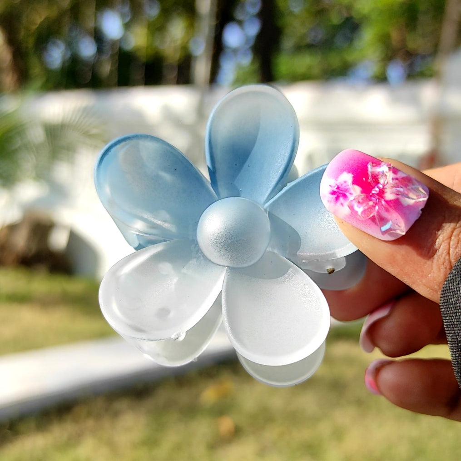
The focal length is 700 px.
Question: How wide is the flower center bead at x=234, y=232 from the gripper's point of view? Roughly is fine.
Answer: Approximately 0.02 metres.

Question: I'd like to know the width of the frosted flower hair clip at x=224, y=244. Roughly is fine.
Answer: Approximately 0.07 metres.

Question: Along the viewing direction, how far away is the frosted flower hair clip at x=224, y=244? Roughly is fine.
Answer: Approximately 0.17 metres.

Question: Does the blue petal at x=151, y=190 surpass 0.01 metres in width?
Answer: Yes.

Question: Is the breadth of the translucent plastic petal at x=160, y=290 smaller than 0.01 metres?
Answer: No.

